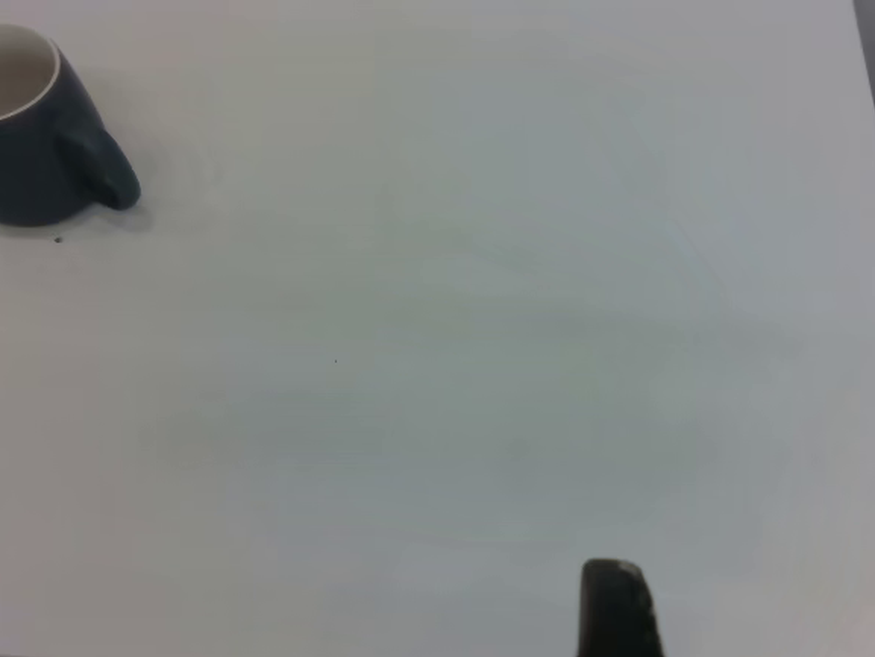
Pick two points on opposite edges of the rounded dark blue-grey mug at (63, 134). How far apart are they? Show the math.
True span ≈ 9.4 cm
Endpoints: (63, 55), (63, 219)
Apparent span = 219 - 55 = 164 px
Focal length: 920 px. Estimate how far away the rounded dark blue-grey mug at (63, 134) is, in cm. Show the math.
Depth = focal length × true span / apparent span = 920 × 9.4 / 164 = 52.7 cm
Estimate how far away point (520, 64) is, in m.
0.63
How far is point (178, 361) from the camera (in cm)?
51.4
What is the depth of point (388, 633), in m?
0.45
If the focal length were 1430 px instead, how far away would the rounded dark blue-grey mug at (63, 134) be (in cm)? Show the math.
Depth = focal length × true span / apparent span = 1430 × 9.4 / 164 = 82.0 cm
